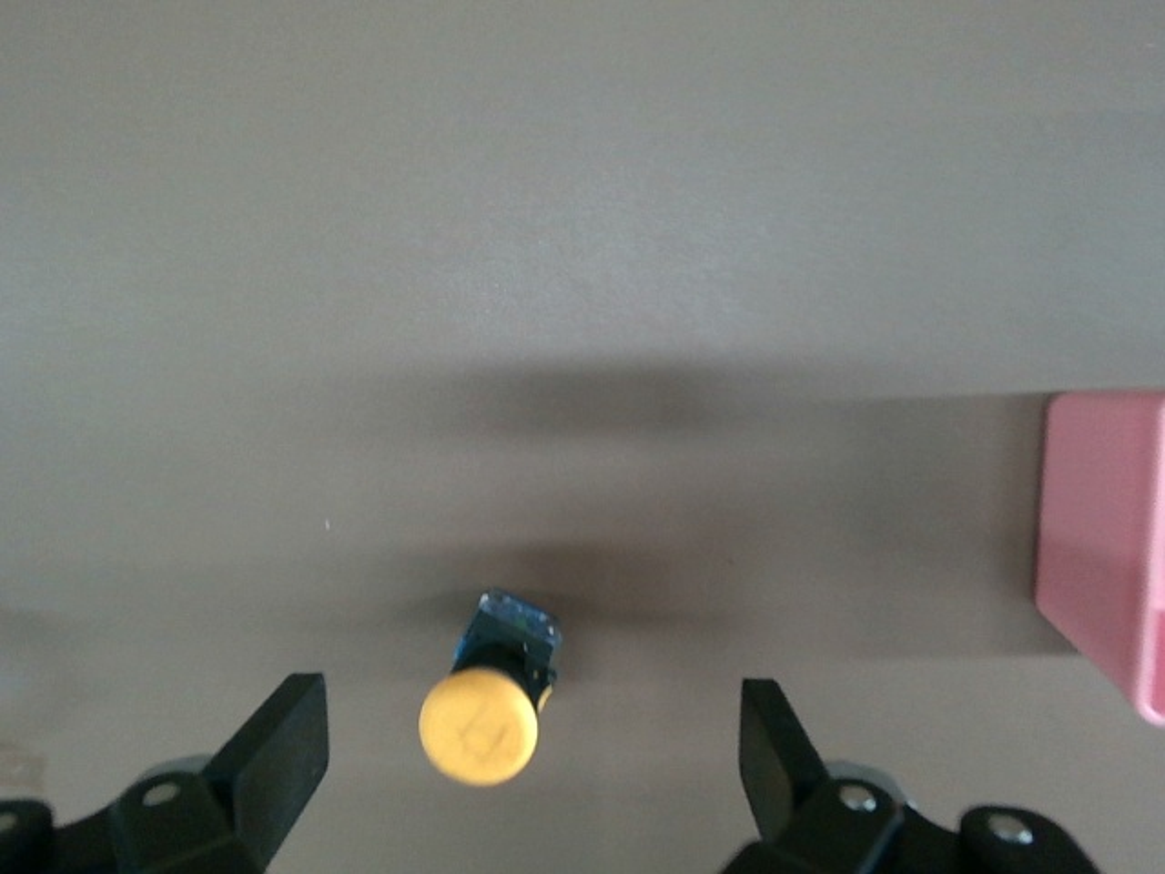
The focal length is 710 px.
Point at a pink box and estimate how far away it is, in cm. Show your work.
Location: (1105, 547)
Edges: (1099, 392), (1099, 669)
Size in the image = 669 - 392 = 277 px
Actual size ≈ 9.8 cm
Distance = focal length × actual size / size in the image = 710 × 9.8 / 277 = 25.1 cm
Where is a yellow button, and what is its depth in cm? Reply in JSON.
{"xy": [481, 723], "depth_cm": 22.5}
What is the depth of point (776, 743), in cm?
12.2
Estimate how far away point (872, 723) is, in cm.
30.4
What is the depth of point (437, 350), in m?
0.285
